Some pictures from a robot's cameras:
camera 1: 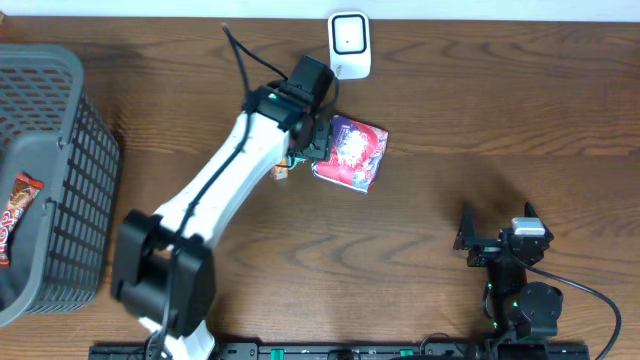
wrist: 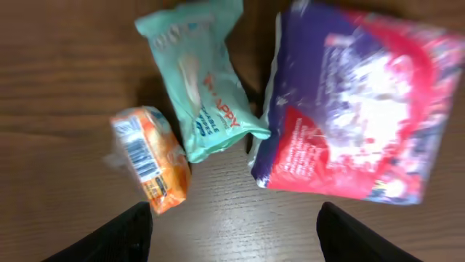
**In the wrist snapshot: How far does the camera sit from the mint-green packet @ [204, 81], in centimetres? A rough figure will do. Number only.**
17

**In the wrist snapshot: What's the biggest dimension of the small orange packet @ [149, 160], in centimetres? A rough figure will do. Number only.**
8

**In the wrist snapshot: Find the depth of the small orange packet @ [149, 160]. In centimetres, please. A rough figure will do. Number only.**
17

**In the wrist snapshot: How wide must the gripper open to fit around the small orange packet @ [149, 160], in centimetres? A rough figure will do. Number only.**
4

